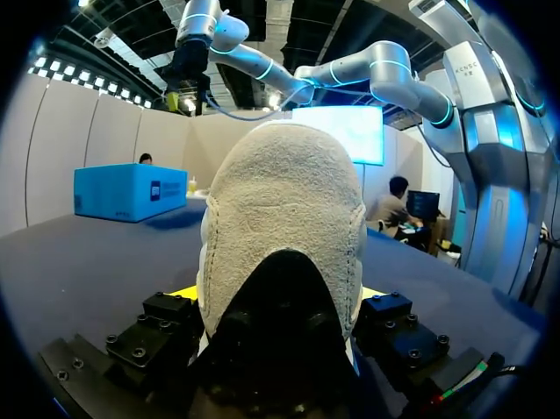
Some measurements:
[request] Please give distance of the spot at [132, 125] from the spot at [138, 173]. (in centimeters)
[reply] 229.8 cm
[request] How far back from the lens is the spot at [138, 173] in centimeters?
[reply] 33.6 cm
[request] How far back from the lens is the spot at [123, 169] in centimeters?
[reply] 31.3 cm
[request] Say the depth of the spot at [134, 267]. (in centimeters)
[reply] 16.1 cm
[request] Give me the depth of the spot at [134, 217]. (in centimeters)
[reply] 33.8 cm
